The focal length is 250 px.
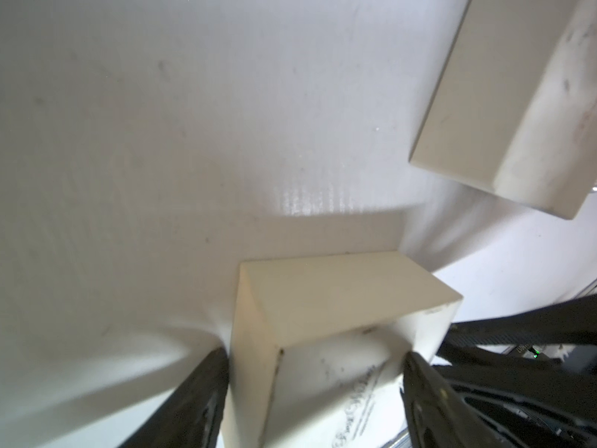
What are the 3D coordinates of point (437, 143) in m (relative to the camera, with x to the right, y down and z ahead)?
(0.049, -0.027, 0.085)

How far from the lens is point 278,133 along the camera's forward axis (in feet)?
0.232

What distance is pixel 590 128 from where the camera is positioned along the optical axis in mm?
86

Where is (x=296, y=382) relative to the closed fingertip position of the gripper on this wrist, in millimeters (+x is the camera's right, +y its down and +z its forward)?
(-7, -10, -28)

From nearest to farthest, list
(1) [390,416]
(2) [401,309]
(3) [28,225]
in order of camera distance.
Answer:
(3) [28,225] < (2) [401,309] < (1) [390,416]

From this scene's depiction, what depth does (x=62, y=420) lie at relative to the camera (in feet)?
0.265

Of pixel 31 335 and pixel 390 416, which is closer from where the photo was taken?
pixel 31 335

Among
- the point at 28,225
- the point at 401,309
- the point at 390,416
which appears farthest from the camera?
the point at 390,416

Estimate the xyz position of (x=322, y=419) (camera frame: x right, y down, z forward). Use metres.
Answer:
(0.008, 0.060, 0.082)

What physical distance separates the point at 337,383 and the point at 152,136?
81 mm

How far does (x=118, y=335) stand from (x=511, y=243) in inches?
9.20

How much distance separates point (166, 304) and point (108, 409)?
0.041m

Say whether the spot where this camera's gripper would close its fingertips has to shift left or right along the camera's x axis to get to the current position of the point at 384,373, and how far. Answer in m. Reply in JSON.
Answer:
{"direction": "right", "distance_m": 0.024}

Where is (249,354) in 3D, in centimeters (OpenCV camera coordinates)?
(-1.5, 3.7, 7.7)

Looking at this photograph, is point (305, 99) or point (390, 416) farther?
point (390, 416)

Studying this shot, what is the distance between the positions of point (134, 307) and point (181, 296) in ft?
0.040

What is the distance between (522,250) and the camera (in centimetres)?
19.0

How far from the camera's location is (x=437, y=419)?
0.067 metres

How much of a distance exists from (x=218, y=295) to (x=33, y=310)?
0.143ft

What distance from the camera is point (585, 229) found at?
0.250m

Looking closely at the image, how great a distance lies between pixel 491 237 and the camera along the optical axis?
0.516ft

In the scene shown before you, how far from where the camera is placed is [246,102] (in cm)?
6.4

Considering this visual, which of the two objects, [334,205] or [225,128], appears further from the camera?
[334,205]

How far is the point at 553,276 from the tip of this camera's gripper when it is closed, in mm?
332

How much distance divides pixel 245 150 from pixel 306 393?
0.217 feet

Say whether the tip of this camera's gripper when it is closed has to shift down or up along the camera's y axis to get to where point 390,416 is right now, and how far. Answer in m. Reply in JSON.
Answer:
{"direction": "down", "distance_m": 0.028}

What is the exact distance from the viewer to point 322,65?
67 mm
